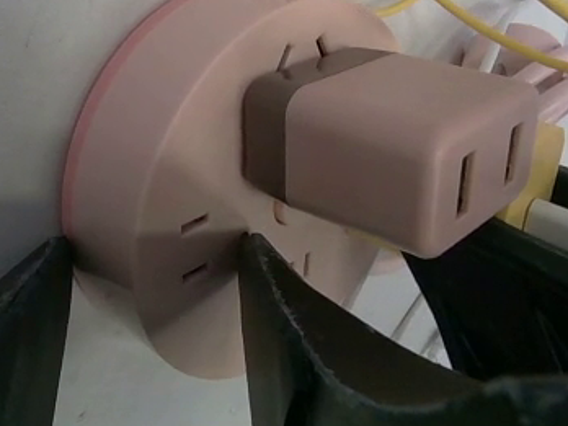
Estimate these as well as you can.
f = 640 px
Q1. Tell me the sideways offset of the round pink socket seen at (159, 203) relative to the end effector. (in cm)
A1. It comes to 0.2 centimeters right.

Q2. I'd like the distance from the camera to the round pink socket. (in cm)
A2. Maybe 12.7 centimeters.

